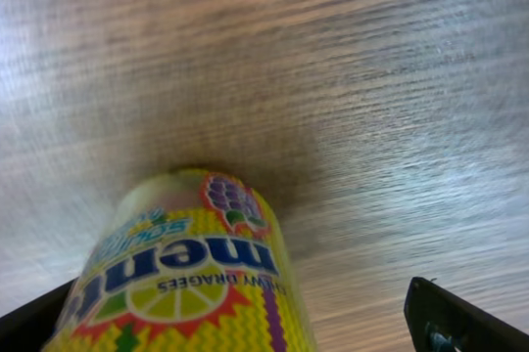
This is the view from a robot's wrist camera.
The sideways and vertical offset from the gripper's axis to the yellow container at column 184, row 287 is 12 mm to the left and 28 mm up.
The yellow container at column 184, row 287 is at a depth of 59 mm.
